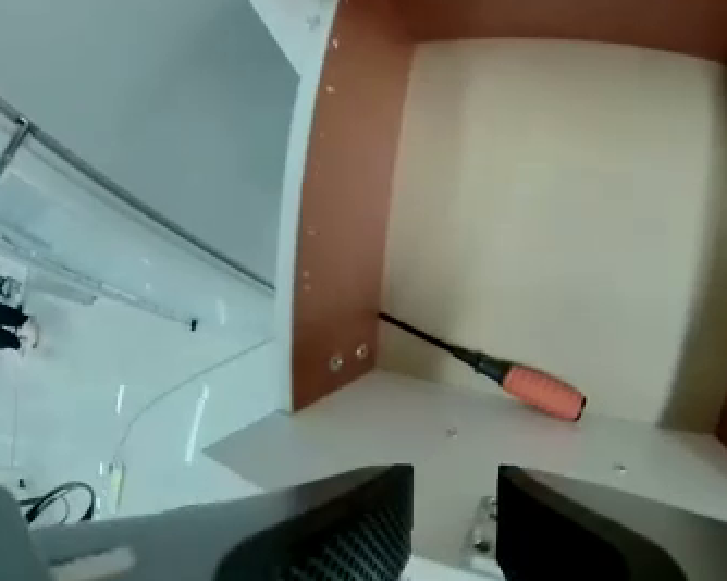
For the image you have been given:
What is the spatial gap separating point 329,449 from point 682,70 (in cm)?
31.2

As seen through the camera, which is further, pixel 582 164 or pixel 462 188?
pixel 462 188

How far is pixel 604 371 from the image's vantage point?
167mm

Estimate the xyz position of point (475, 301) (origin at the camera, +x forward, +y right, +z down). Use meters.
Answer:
(0.215, 0.076, 0.007)

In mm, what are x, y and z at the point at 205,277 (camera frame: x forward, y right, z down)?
(479, -227, -20)

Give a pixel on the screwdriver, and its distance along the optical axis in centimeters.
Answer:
(493, 368), 20.3 centimeters

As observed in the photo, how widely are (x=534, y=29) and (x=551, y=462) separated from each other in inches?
10.64

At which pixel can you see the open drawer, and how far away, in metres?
(340,159), 0.197 metres

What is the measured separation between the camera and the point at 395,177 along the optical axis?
0.245 meters

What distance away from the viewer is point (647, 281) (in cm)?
15.1

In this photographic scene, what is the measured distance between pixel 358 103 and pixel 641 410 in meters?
0.272

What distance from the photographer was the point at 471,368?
215 millimetres

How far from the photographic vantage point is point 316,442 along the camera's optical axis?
0.537 ft

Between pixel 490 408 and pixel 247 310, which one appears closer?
pixel 490 408

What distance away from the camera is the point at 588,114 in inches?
6.44

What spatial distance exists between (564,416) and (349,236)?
0.181 metres

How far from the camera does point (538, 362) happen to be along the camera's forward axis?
0.190m

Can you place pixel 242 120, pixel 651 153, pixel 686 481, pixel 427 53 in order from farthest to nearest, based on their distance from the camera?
pixel 242 120 > pixel 427 53 > pixel 651 153 > pixel 686 481

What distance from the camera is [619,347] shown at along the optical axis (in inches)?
6.34
